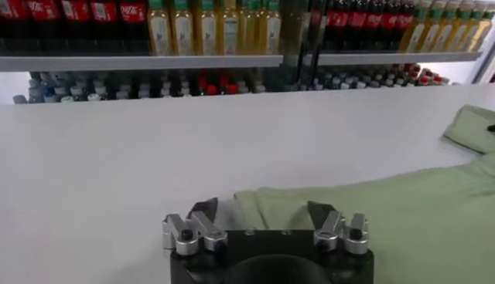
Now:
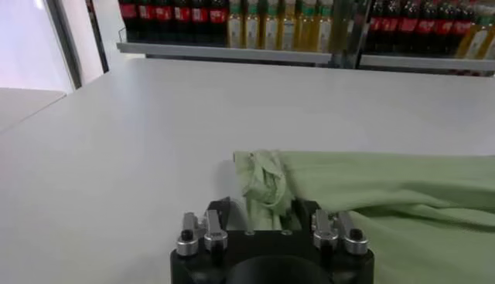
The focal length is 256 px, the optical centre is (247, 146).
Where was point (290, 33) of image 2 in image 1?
[233, 33]
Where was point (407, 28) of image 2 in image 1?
[358, 23]
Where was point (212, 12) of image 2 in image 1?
[123, 8]
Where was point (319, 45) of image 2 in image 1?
[268, 46]
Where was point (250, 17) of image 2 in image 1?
[179, 14]
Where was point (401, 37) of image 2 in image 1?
[352, 32]
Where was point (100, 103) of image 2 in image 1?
out of view
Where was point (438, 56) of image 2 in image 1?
[385, 51]
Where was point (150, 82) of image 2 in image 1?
[27, 182]
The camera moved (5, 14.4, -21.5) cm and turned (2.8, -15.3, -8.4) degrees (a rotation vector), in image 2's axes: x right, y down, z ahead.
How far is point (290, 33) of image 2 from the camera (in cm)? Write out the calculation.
In image 1: (233, 33)
Lens distortion: small
With the camera's turn undone = (233, 33) rotated by (-2.8, 15.3, 8.4) degrees = (318, 49)
Disparity in x = 318 - 290 = 28 px
Pixels from centre = 318 - 247 = 71 px
Depth = (focal length × move right - pixels from centre × move ahead) / disparity = (256 × 5 - 71 × (-21.5)) / 28 = (1280 - (-1526.5)) / 28 = 2806.5 / 28 = 100.2 cm
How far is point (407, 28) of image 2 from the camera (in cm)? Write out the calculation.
In image 1: (358, 23)
Lens distortion: small
With the camera's turn undone = (358, 23) rotated by (-2.8, 15.3, 8.4) degrees = (468, 43)
Disparity in x = 468 - 407 = 61 px
Pixels from centre = 468 - 247 = 221 px
Depth = (focal length × move right - pixels from centre × move ahead) / disparity = (256 × 5 - 221 × (-21.5)) / 61 = (1280 - (-4751.5)) / 61 = 6031.5 / 61 = 98.9 cm
